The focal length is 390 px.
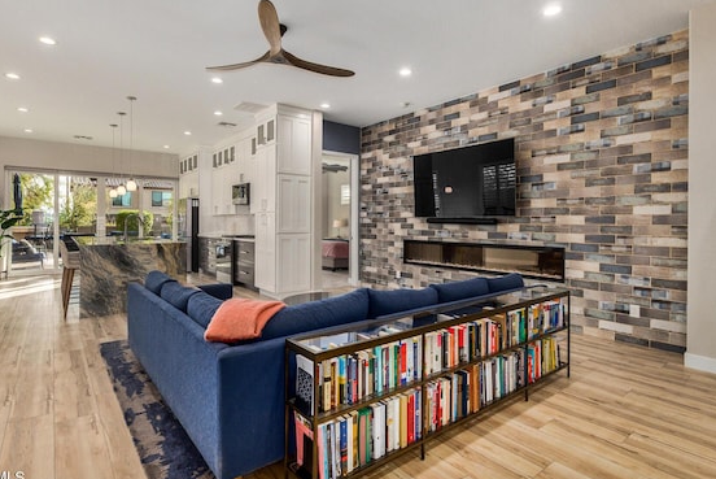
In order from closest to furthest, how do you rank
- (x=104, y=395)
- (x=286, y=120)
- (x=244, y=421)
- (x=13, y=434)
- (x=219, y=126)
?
(x=244, y=421) < (x=13, y=434) < (x=104, y=395) < (x=286, y=120) < (x=219, y=126)

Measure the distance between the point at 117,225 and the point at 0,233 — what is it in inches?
82.9

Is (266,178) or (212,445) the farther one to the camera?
(266,178)

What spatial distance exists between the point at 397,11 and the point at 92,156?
8374mm

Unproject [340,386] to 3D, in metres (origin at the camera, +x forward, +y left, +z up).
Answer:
(1.71, 0.08, -0.63)

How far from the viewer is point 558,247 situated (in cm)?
443

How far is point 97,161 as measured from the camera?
8650 mm

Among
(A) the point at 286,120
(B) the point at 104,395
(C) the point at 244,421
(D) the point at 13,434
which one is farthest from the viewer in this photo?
(A) the point at 286,120

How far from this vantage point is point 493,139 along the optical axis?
504cm

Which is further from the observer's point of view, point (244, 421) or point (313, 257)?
point (313, 257)

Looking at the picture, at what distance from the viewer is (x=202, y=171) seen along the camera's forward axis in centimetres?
854

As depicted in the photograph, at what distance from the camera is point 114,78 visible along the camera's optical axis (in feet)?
14.7

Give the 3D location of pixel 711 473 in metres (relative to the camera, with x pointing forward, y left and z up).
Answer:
(1.97, -1.70, -1.12)

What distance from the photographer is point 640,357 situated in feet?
11.7

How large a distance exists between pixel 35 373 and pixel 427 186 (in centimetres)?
483

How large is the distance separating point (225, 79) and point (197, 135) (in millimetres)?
3423

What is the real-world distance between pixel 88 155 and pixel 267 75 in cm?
644

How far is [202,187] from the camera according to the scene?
854cm

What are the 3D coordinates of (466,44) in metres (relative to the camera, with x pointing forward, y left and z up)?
(3.76, -1.05, 1.91)

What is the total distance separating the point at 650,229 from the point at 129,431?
14.8ft

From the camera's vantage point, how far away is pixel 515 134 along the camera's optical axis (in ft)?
15.8

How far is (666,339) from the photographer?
12.1 ft

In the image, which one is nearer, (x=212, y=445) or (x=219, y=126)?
(x=212, y=445)
